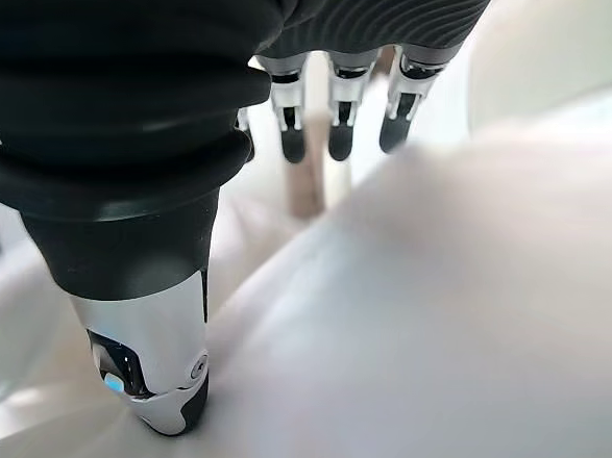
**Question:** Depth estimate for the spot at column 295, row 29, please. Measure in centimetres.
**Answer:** 9

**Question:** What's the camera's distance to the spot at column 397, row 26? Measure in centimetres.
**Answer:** 10

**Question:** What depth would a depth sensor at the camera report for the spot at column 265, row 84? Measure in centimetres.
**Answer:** 7

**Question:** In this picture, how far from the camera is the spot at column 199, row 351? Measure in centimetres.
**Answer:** 8

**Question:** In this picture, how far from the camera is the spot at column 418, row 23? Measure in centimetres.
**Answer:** 9

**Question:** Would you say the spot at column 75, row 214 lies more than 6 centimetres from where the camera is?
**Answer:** No.

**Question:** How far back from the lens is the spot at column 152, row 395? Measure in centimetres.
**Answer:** 7

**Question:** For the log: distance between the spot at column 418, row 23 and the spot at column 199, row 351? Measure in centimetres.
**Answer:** 10

